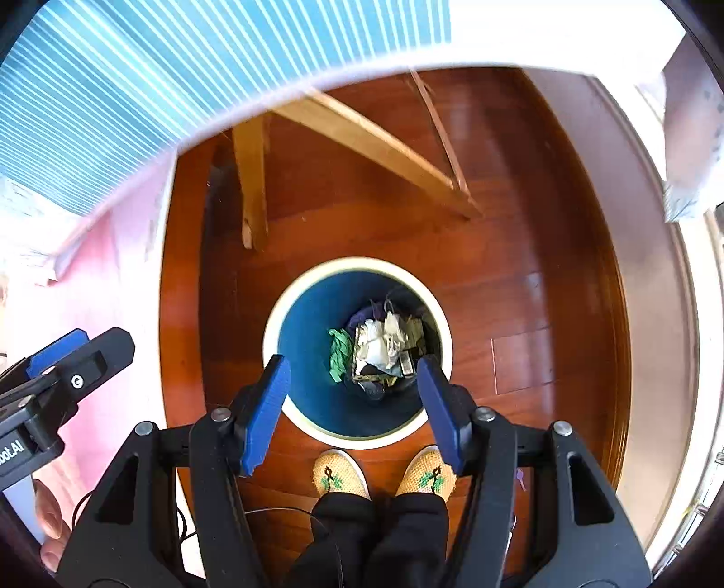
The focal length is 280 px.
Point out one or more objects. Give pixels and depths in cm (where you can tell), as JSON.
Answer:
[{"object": "teal striped tablecloth", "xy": [159, 76]}, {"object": "green wrapper", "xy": [340, 352], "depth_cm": 53.6}]

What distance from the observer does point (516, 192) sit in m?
0.564

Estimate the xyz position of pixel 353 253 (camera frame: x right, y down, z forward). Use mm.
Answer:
(-2, -72, 635)

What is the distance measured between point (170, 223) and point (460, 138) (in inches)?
28.07

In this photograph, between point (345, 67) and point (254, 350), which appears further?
point (254, 350)

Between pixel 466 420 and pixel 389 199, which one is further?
pixel 389 199

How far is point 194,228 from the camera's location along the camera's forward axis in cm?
54.6

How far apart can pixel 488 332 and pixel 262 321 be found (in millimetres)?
531

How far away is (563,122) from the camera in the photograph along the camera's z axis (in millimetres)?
440

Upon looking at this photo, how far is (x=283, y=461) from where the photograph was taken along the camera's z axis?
1.976ft

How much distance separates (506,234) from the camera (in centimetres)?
56.0

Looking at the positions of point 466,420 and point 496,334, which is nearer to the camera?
point 466,420

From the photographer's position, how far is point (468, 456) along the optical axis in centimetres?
6.1

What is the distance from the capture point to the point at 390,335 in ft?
1.580

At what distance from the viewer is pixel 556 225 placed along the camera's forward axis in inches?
20.65

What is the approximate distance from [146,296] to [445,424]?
1.641ft

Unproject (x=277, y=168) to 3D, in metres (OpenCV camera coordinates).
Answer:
(-0.222, -0.336, 0.731)

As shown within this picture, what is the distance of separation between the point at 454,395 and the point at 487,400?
550 mm
